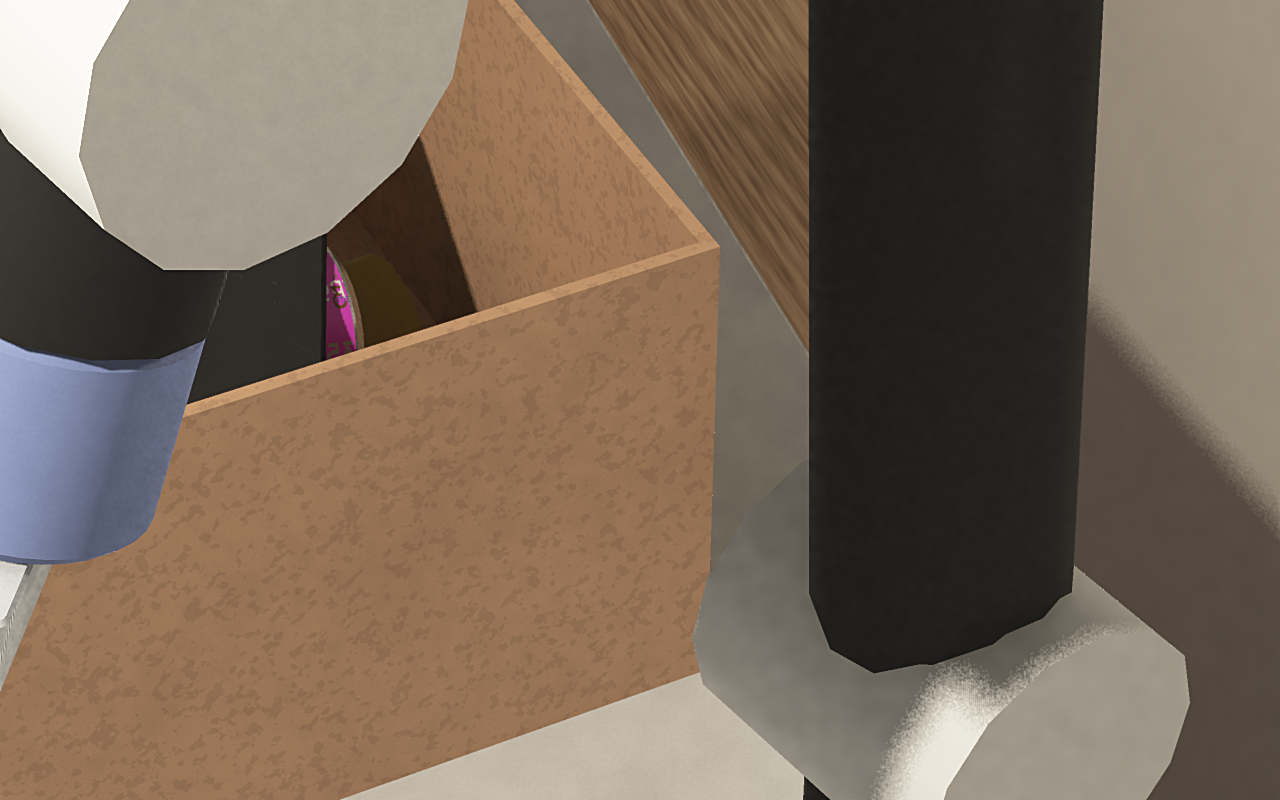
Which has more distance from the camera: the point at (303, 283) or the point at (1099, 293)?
point at (1099, 293)
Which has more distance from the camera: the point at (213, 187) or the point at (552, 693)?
point at (552, 693)
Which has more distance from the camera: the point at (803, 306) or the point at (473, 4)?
point at (803, 306)
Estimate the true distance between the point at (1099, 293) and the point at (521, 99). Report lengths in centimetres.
59
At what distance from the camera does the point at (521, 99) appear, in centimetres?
145
